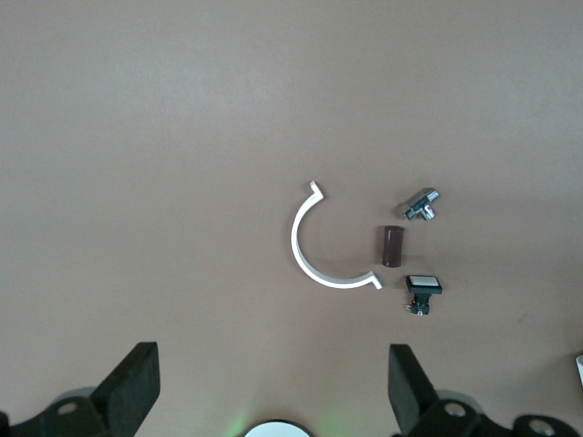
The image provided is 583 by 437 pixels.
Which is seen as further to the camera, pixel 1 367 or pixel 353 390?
pixel 1 367

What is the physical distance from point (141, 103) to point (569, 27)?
2.068ft

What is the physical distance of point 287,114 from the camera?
592 millimetres

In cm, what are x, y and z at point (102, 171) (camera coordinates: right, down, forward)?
(-30.8, -7.6, 63.6)

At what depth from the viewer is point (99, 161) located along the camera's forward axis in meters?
0.633

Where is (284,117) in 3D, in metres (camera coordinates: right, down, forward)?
(-0.011, -0.154, 0.593)

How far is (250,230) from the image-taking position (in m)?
0.638

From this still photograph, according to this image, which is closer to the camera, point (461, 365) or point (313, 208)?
point (313, 208)

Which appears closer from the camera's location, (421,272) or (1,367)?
(421,272)

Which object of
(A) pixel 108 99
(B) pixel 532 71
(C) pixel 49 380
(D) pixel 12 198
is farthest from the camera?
(C) pixel 49 380

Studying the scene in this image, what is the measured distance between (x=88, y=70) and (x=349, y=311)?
566 millimetres

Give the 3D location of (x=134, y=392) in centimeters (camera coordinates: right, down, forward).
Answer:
(-5.2, 5.7, 12.8)

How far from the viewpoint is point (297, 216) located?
612mm

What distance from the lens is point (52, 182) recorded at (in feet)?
2.124

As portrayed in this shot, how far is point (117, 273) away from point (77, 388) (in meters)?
0.256

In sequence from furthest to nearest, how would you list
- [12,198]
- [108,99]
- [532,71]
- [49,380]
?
[49,380] → [12,198] → [108,99] → [532,71]

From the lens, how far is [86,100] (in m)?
0.612

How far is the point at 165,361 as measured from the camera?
70.7 centimetres

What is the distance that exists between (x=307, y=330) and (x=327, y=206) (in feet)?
0.720

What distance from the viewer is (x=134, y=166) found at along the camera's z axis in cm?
63.0

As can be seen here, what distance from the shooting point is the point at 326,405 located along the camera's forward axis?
2.300 ft

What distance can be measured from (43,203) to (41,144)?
9.9 centimetres

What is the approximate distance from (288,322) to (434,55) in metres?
0.478
